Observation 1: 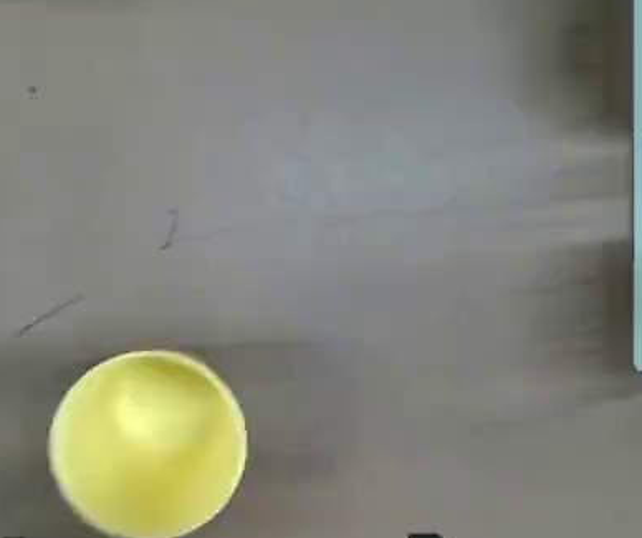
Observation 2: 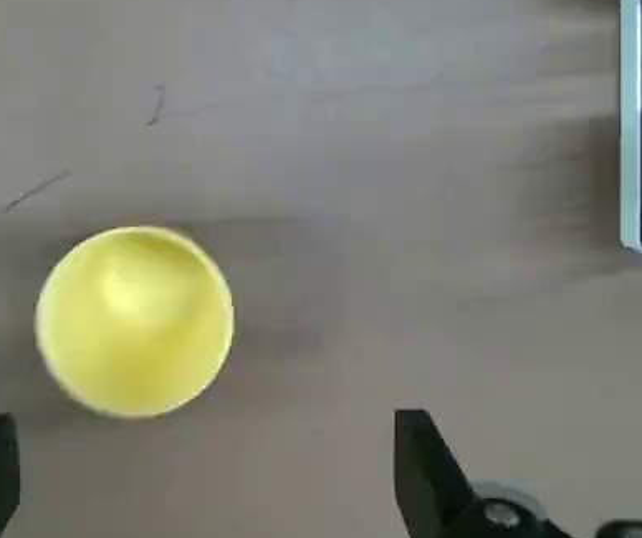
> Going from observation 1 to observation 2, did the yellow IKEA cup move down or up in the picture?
up
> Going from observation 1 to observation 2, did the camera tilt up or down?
down
